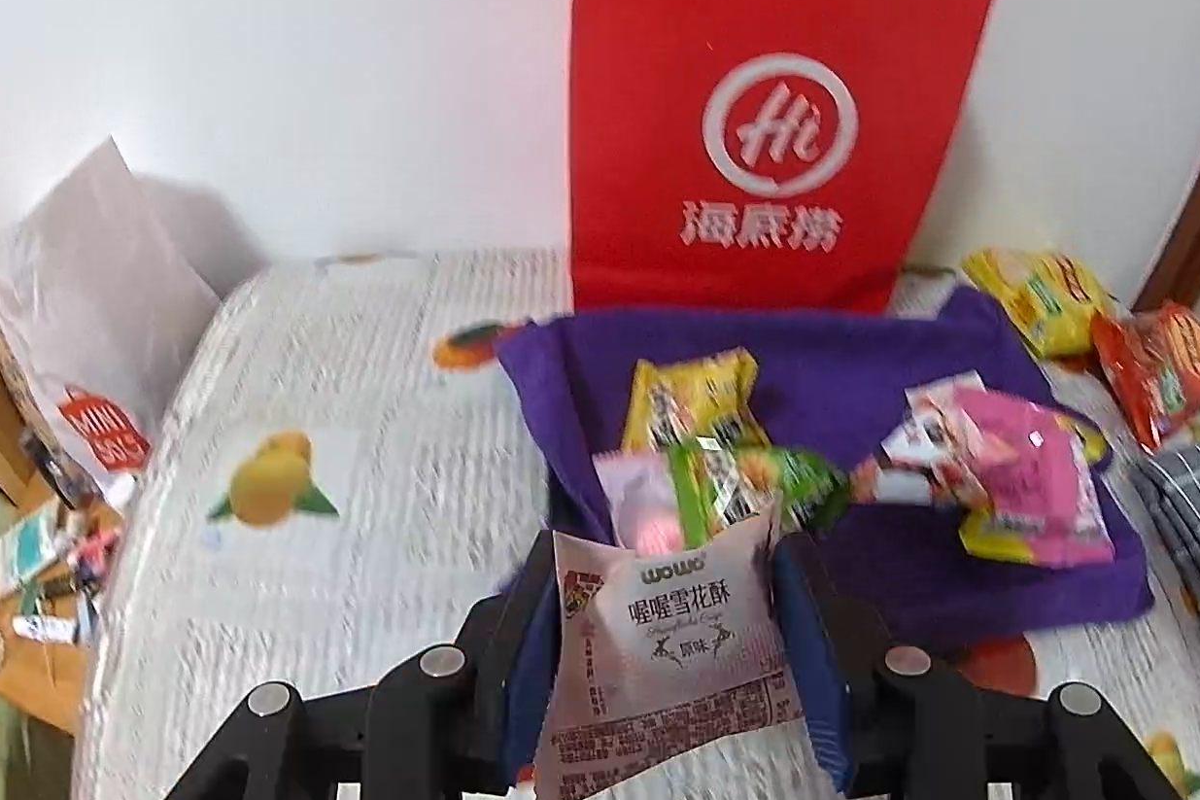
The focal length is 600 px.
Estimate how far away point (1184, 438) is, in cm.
37.3
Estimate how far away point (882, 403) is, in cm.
36.9
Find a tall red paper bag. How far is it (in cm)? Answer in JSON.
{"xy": [766, 74], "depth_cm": 26.9}
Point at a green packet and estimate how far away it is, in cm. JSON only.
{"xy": [722, 486], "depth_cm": 26.8}
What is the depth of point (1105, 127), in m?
0.421
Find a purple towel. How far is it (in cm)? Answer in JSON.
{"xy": [836, 376], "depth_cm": 38.0}
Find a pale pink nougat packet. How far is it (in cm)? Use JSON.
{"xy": [673, 648], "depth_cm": 10.5}
